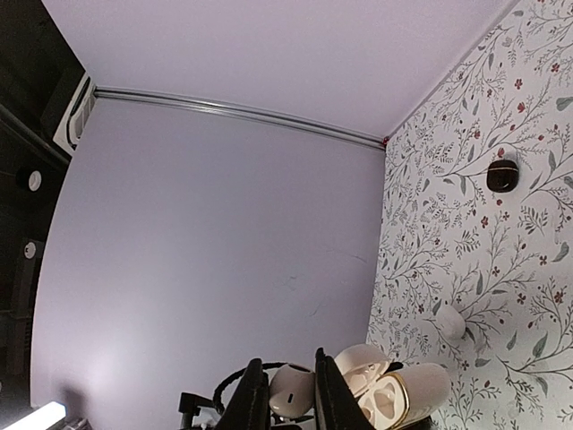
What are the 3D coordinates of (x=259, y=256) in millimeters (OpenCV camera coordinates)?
(-75, 113, 797)

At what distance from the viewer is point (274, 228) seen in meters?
0.821

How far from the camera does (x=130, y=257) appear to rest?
744mm

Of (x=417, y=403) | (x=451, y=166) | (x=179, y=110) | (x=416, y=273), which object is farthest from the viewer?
(x=179, y=110)

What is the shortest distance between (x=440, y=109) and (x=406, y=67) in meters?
0.119

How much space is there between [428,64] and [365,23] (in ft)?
0.554

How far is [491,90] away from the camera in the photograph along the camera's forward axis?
15.48 inches

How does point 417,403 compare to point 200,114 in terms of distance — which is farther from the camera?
point 200,114

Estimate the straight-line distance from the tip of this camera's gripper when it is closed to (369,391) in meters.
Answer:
0.051

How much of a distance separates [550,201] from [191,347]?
801 mm

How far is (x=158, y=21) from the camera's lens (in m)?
0.548

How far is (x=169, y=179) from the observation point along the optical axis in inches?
31.86

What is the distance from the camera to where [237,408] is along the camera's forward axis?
62mm

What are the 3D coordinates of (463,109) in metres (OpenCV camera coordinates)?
(0.320, -0.189, 0.473)

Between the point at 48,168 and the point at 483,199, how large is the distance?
2881mm

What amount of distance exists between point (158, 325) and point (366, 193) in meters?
0.693

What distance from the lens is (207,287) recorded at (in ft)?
2.488

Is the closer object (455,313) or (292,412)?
(292,412)

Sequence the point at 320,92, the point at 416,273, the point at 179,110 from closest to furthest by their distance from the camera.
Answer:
1. the point at 416,273
2. the point at 320,92
3. the point at 179,110

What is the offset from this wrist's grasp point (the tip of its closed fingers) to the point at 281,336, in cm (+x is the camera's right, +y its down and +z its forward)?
(-1.7, 26.9, 66.3)

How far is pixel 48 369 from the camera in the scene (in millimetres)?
620

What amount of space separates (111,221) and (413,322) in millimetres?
787

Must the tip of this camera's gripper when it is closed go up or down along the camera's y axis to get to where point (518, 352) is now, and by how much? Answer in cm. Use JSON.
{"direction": "down", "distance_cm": 11.1}

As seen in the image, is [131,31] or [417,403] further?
[131,31]

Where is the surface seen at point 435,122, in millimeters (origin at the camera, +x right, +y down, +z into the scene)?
(312, -192, 575)

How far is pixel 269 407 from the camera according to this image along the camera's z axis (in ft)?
0.223

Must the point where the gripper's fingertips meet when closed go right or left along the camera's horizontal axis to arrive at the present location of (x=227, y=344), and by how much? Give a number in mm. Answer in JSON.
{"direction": "left", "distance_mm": 156}
